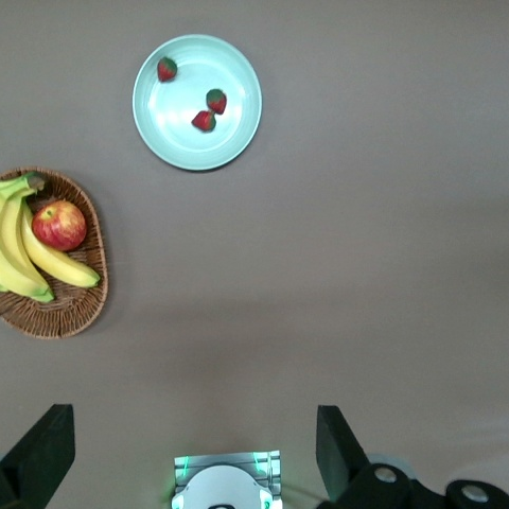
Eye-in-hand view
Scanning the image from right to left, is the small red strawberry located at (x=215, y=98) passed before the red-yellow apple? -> yes
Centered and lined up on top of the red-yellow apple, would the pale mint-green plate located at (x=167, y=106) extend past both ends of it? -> yes
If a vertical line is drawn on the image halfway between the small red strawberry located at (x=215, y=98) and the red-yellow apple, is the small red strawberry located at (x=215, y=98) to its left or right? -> right
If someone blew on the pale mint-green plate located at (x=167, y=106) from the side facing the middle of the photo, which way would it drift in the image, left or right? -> left
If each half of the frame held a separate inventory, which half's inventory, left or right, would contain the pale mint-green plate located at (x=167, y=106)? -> left
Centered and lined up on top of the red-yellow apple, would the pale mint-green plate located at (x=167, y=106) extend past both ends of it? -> yes
